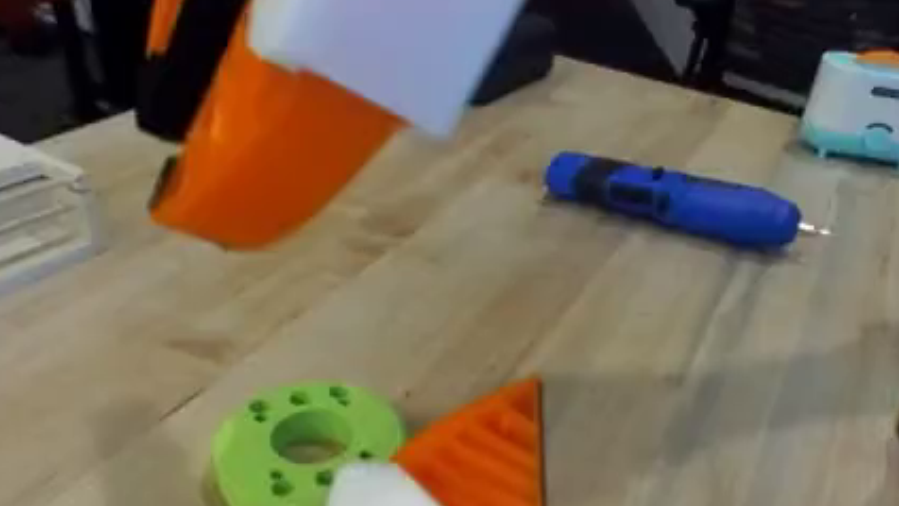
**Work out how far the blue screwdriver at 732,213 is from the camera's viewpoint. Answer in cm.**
Maybe 59.4 centimeters.

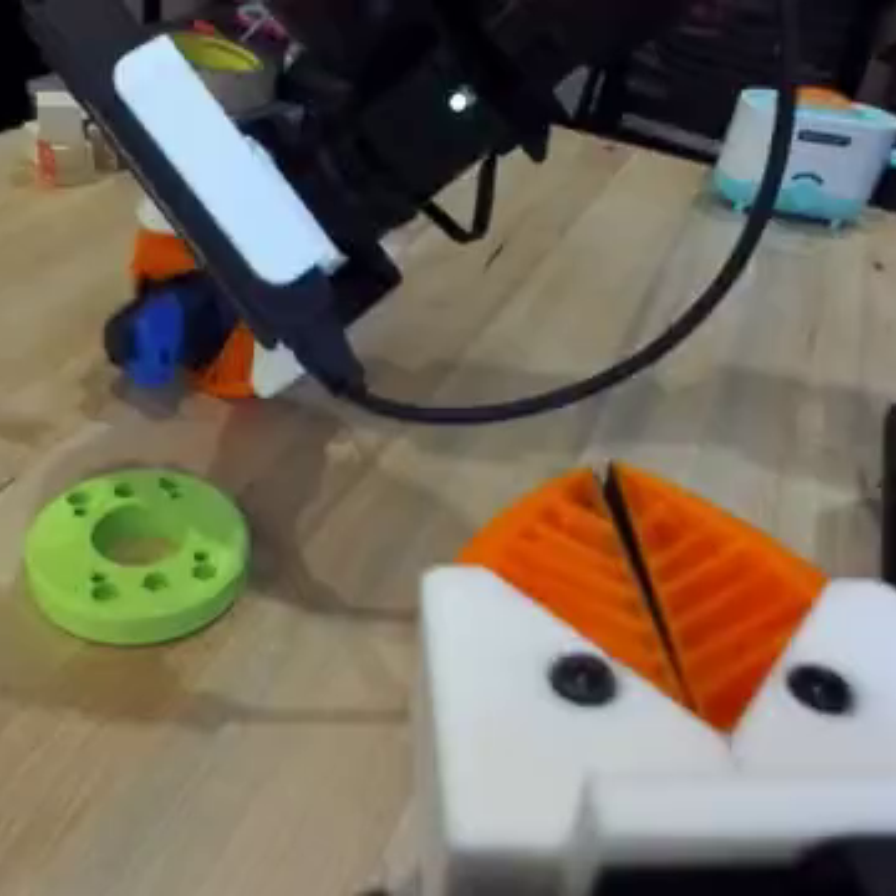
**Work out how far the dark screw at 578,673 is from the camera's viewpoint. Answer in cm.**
Maybe 11.6 centimeters.

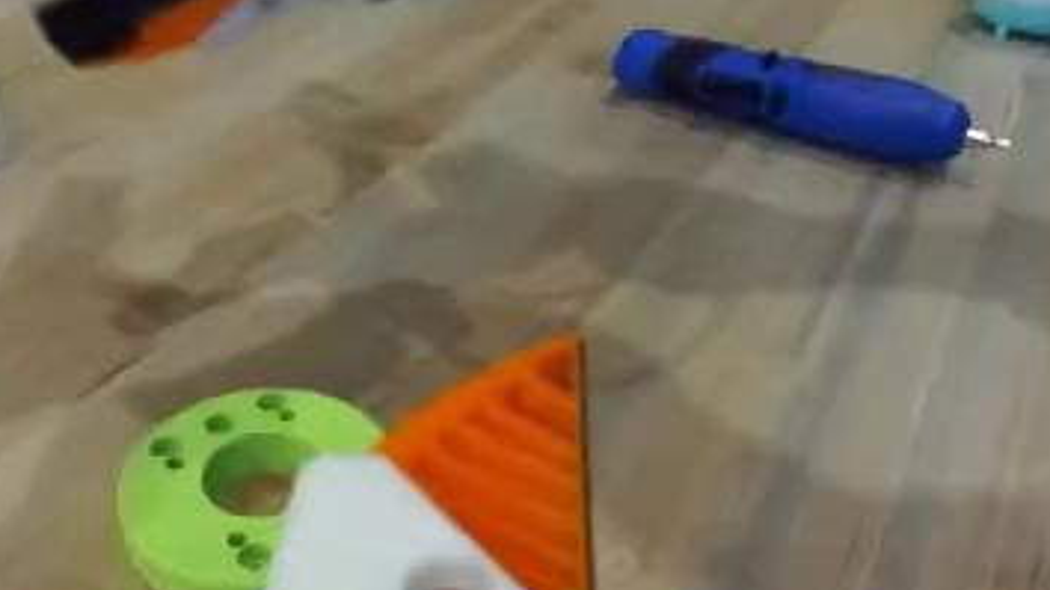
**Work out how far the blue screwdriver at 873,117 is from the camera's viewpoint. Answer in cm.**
Maybe 59.5 centimeters.

